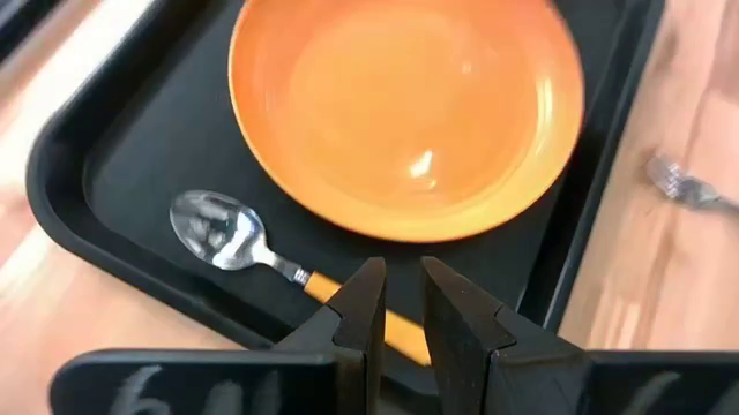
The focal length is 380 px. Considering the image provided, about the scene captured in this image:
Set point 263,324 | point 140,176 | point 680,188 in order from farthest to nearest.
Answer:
point 680,188, point 140,176, point 263,324

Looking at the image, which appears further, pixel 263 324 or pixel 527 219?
pixel 527 219

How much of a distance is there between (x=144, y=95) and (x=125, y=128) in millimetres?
29

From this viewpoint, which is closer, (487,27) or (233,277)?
(233,277)

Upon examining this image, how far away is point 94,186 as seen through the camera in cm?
25.3

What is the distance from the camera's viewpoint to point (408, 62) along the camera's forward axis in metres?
0.30

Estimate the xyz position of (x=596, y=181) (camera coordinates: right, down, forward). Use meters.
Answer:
(0.163, -0.021, 0.270)

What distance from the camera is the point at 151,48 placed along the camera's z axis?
274 millimetres

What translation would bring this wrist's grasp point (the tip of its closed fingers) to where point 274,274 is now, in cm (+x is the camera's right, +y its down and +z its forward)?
(-7.5, 2.4, 14.0)

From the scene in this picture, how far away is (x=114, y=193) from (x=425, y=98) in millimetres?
233

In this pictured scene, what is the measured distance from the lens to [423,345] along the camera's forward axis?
0.790 ft

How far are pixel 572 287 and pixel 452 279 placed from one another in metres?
0.20

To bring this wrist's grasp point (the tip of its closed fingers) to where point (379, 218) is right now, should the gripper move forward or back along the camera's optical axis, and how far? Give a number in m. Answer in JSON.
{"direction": "forward", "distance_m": 0.135}

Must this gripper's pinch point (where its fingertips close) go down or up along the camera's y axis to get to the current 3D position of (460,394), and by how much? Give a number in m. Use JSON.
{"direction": "down", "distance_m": 0.018}

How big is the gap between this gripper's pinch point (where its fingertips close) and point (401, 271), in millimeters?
151

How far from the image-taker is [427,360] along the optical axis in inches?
9.42

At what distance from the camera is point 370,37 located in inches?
11.82

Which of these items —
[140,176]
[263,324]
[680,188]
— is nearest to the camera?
[263,324]

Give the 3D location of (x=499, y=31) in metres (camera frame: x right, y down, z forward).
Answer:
(0.105, -0.148, 0.307)

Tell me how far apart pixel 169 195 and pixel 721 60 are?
48.1cm

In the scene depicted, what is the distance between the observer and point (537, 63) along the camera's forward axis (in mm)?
295

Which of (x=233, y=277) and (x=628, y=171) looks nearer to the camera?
(x=233, y=277)

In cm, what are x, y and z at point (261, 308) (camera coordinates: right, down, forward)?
(-7.2, 6.4, 24.3)

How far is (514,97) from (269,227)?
213 millimetres

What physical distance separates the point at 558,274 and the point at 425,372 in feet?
0.36

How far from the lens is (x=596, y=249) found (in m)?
0.28

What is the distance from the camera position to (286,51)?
281mm
